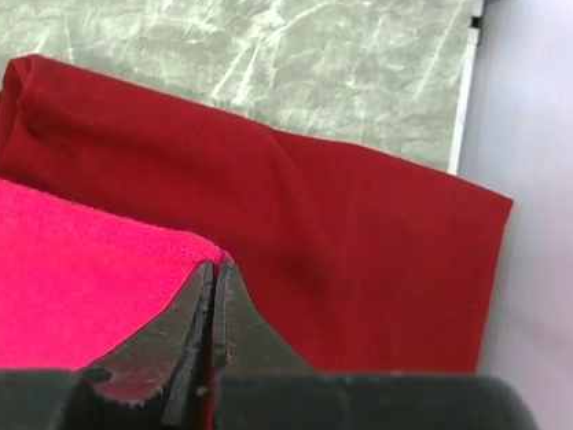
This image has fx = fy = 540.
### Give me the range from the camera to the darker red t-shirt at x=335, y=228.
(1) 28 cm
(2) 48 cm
1

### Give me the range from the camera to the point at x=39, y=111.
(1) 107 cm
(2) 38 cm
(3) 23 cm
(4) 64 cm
3

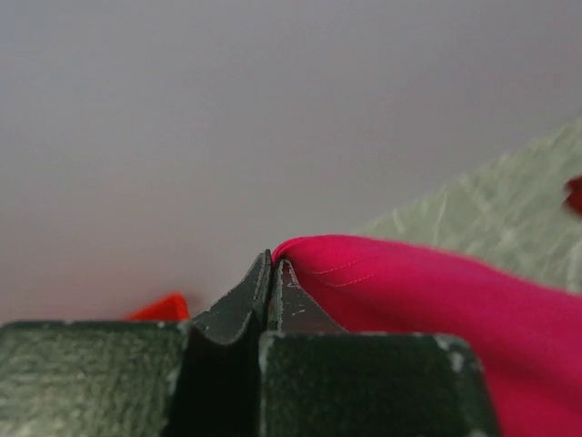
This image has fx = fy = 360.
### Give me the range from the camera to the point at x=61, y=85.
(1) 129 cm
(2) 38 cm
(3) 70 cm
2

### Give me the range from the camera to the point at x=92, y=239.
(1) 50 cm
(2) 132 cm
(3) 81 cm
1

